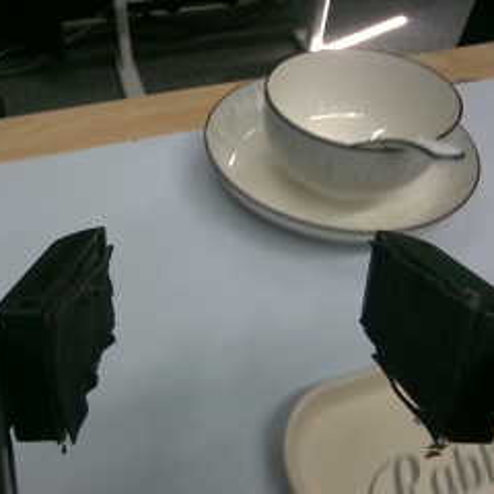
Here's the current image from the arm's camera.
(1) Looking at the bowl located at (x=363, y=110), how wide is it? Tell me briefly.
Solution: Measured across, the bowl located at (x=363, y=110) comes to 107 mm.
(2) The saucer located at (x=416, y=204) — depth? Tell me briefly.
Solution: From the lens, the saucer located at (x=416, y=204) is about 286 mm away.
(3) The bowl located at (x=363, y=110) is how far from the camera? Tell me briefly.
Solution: The estimated depth of the bowl located at (x=363, y=110) from the camera is 311 mm.
